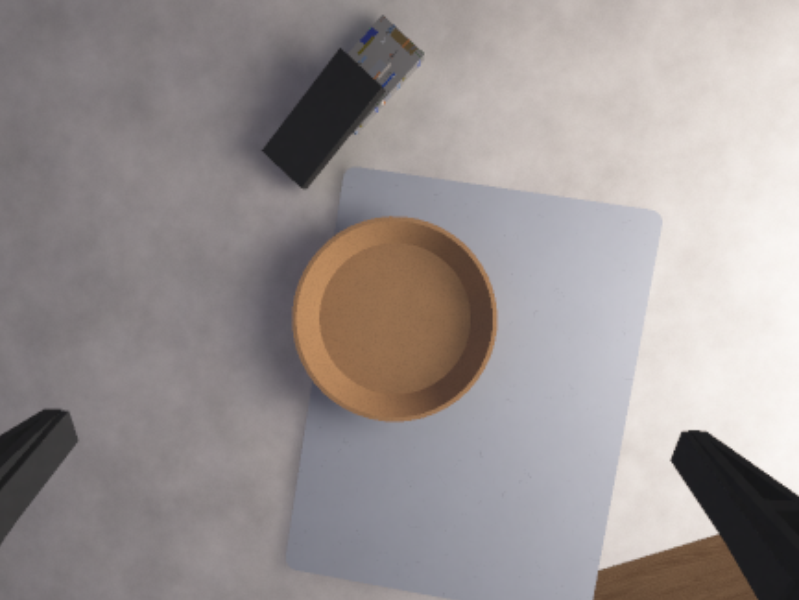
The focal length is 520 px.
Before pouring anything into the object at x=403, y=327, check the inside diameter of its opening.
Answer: about 16.2 cm
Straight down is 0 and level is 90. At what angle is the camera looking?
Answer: about 2 degrees
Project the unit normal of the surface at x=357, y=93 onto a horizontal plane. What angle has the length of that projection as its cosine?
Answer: about 79 degrees
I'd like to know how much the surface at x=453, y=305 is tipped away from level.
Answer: about 0 degrees
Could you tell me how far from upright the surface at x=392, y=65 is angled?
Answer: about 90 degrees
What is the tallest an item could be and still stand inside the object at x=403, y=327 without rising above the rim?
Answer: about 1.7 cm
